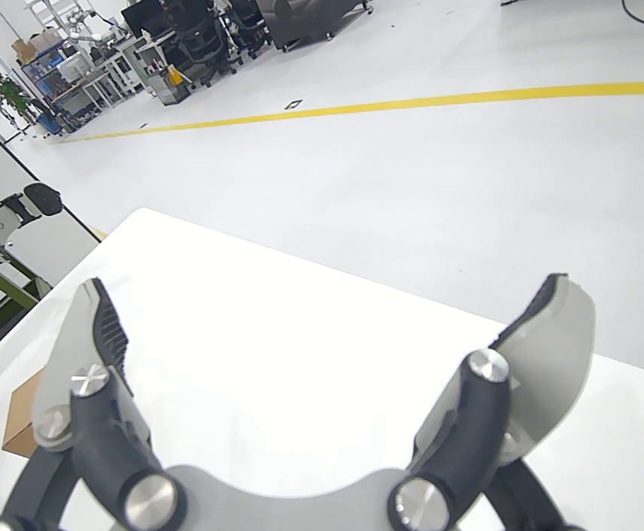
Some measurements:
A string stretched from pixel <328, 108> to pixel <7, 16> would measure 5.74 m.
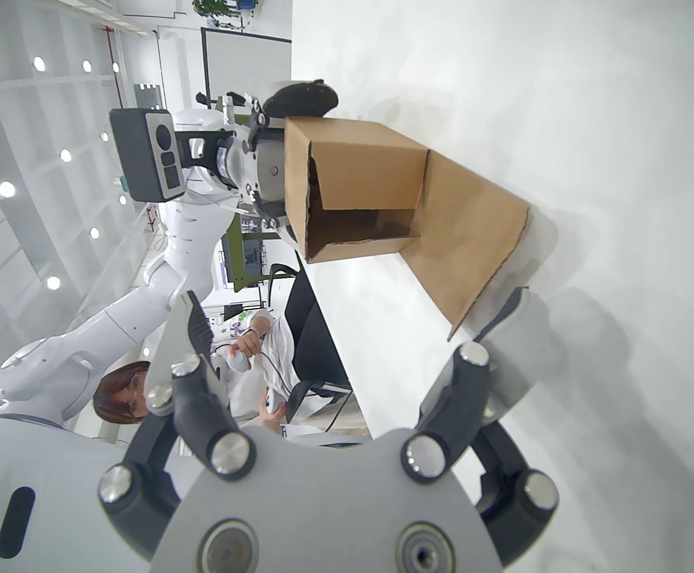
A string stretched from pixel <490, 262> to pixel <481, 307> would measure 0.03 m.
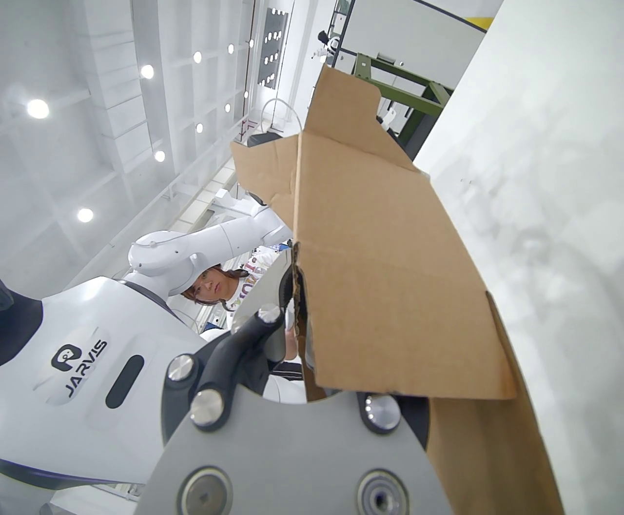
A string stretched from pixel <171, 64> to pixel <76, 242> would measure 3.69 m.
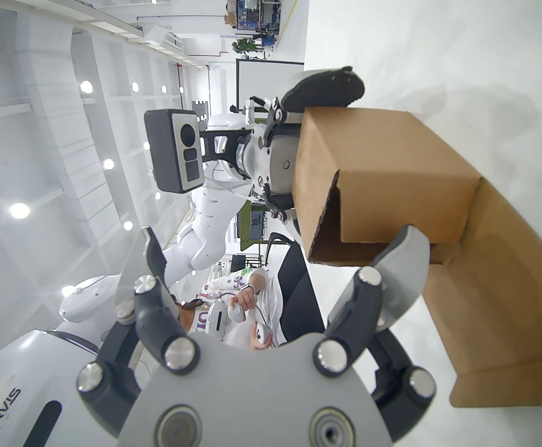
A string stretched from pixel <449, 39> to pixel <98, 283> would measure 0.64 m.
